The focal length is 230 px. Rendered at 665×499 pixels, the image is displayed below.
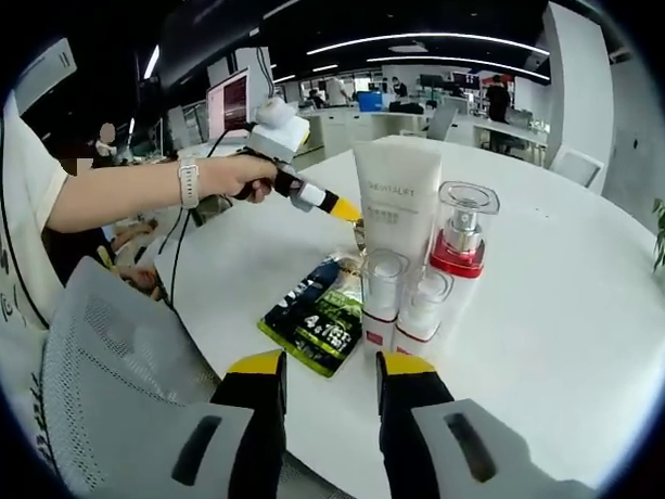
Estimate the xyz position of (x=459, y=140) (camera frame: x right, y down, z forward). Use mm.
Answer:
(1231, -1063, 1807)

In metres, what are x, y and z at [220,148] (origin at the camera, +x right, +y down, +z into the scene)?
(-0.366, -0.334, 0.639)

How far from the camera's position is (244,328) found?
0.849 ft

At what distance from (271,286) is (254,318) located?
56mm

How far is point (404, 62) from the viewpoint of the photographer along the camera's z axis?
4001 millimetres

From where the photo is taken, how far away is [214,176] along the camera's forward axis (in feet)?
0.787

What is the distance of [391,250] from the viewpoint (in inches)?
6.14

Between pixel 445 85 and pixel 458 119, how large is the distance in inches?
124.02

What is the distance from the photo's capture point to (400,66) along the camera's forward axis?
411.8cm

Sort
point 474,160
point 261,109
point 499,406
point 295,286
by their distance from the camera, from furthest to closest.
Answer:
point 474,160 > point 295,286 > point 261,109 > point 499,406

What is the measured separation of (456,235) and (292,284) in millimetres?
234

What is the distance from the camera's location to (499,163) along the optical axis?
0.664 meters

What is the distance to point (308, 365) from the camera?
0.698 ft

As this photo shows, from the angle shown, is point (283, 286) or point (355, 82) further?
point (355, 82)

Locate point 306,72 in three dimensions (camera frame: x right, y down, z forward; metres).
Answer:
(-0.631, -4.300, 4.329)

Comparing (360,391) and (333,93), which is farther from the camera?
(333,93)

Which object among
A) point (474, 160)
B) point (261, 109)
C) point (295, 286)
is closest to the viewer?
point (261, 109)

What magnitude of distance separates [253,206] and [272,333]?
0.378 m

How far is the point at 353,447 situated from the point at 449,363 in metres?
0.124

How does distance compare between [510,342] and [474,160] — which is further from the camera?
[474,160]

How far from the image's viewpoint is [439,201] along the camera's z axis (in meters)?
0.129

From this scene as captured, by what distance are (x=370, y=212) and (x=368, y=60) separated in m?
6.115

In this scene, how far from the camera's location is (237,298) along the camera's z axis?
300 millimetres
